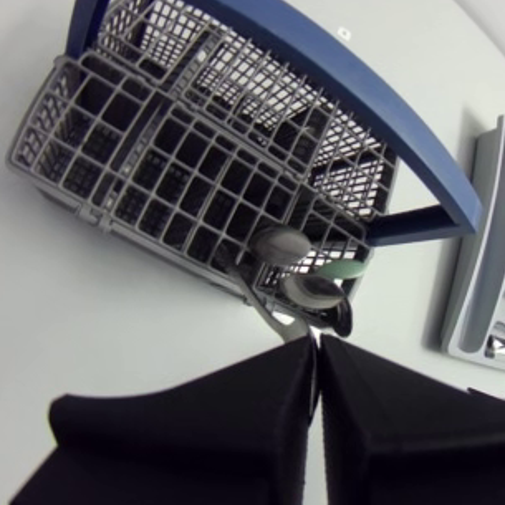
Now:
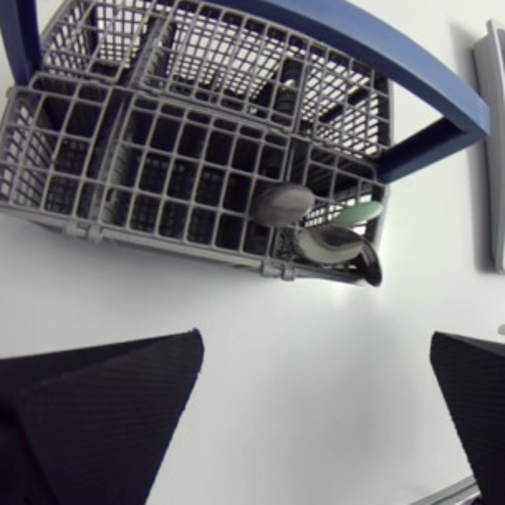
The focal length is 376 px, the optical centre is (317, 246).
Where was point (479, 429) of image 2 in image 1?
on the gripper
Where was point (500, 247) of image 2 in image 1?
[450, 330]
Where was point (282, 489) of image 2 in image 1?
hidden
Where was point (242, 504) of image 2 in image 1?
out of view
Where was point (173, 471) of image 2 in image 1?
hidden
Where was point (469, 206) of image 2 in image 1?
[432, 284]
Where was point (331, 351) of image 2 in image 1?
hidden
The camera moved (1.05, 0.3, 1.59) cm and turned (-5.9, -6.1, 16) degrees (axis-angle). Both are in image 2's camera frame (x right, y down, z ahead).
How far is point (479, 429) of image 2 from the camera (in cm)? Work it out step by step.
Same point in image 1: it moves with the camera, so can't triangulate
Depth by eye ~ 7.7 cm
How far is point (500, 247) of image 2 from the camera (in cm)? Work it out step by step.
Same point in image 1: (450, 330)
Lens distortion: too large to triangulate
Depth by eye ~ 41.5 cm
